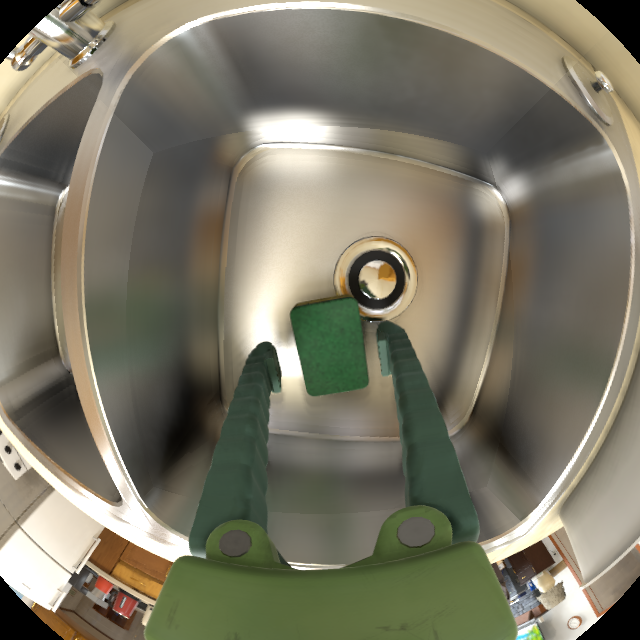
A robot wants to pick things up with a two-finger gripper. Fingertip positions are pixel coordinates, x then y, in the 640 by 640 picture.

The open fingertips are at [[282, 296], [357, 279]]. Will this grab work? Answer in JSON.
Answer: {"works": false, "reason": "slips"}

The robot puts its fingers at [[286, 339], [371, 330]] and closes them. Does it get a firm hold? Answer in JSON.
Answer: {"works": true}

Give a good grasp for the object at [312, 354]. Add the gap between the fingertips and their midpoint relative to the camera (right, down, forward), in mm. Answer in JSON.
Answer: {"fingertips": [[290, 349], [371, 335]], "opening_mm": 87, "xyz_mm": [11, 24, 257]}

